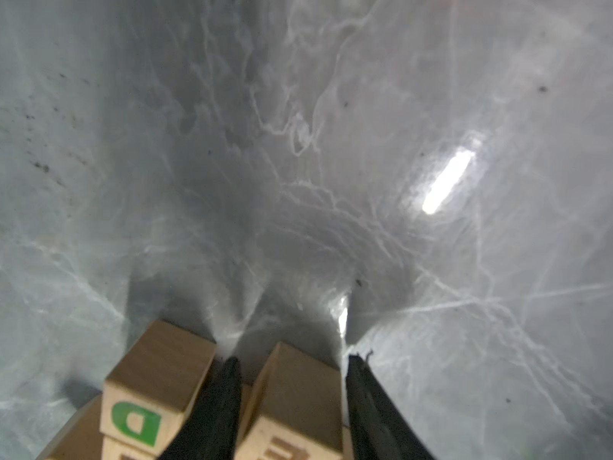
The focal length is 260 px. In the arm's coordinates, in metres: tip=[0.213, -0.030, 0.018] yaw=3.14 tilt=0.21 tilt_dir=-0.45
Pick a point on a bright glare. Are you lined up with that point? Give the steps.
Bright glare: pixel (452, 173)
Spot straight below the gripper: (287, 371)
Error right in the picture ≈ 0.046 m
Error up in the picture ≈ 0.068 m
Picture right, in the arm's axes = (cos(yaw), sin(yaw)) = (cos(3.14), sin(3.14)) = (-1.000, 0.002)
Picture up, in the arm's axes = (-sin(yaw), cos(yaw)) = (-0.002, -1.000)
Move = error right × picture right + error up × picture up = 0.046 × (-1.000, 0.002) + 0.068 × (-0.002, -1.000) = (-0.046, -0.068) m
Target = tip + move = (0.213, -0.030) + (-0.046, -0.068) = (0.167, -0.098) m
Length of the move = √((-0.046)² + (-0.068)²) = 0.082 m
Lined up (within 0.02 m)? 0.082 ≥ 0.02, so no
